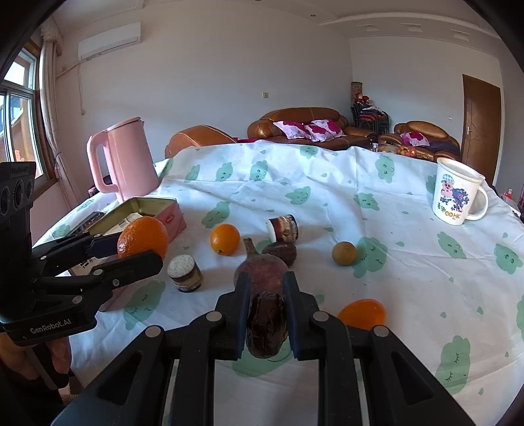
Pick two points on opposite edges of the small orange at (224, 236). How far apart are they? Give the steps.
True size ≈ 3.8 cm
Edge pixels: (223, 255), (226, 224)
Apparent size = √((226 - 223)² + (255 - 224)²) = 31 px
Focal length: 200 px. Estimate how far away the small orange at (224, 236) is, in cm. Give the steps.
Distance from the camera = focal length · true size / apparent size = 200 · 3.8 / 31 = 24.5 cm
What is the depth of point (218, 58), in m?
1.94
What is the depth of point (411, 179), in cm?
32.6
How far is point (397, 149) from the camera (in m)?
1.68
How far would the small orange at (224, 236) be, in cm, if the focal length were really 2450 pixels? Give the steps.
Distance from the camera = focal length · true size / apparent size = 2450 · 3.8 / 31 = 300.3 cm
